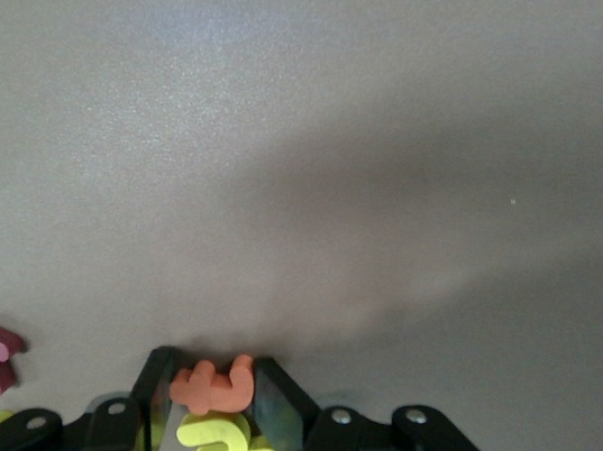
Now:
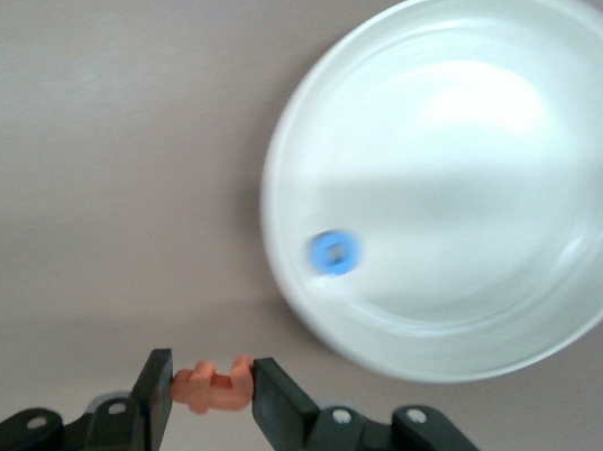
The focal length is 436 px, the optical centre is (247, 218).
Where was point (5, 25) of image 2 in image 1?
out of view
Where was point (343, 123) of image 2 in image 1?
out of view
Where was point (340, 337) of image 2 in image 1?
out of view
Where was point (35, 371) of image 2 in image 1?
[543, 123]
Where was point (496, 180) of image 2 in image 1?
out of view
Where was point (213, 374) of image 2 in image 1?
moved
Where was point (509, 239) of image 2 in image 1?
out of view
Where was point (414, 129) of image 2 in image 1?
out of view
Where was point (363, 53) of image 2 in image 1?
out of view
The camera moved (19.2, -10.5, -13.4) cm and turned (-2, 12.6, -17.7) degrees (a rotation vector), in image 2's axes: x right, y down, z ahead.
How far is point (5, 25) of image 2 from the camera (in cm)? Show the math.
Match in image 1: out of view, so can't triangulate
Depth by eye ≈ 23.0 cm
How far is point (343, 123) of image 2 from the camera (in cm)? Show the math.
Match in image 1: out of view, so can't triangulate
Depth by eye ≈ 22.6 cm
